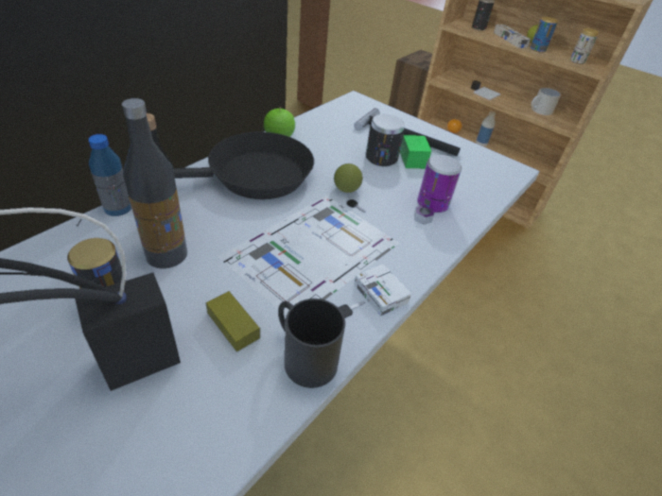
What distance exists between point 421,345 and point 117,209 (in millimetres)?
1192

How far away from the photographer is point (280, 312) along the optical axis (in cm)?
68.9

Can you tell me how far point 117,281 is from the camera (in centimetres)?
69.3

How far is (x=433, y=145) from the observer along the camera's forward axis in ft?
3.921

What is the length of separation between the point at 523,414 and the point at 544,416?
0.071m

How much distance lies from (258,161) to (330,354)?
24.08 inches

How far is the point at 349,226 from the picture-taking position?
945mm

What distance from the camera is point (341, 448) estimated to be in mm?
1392

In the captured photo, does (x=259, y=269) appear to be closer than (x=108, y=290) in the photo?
No

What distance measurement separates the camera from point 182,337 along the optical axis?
0.713 m

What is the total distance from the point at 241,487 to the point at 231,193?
60.9cm

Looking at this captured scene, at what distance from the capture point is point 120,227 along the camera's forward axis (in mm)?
882

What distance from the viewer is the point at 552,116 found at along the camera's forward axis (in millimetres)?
2019

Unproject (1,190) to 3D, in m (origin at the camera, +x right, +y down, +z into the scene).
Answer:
(-0.776, -0.136, 1.050)

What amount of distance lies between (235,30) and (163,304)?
1.051m

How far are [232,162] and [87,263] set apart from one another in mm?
493

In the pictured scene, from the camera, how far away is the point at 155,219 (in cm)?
73.5

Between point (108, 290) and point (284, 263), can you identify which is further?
point (284, 263)

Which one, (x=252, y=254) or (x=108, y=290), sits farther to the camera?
(x=252, y=254)

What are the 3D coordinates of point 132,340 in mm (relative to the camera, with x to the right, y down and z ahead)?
(-262, 122, 594)

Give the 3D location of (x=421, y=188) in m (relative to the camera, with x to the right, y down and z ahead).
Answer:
(0.199, -0.132, 0.994)
